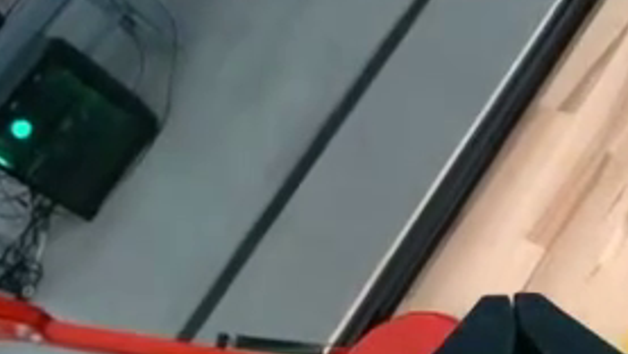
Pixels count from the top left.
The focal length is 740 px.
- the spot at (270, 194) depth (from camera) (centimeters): 217
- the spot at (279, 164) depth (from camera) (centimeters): 223
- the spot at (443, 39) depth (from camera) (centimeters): 205
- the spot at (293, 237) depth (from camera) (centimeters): 200
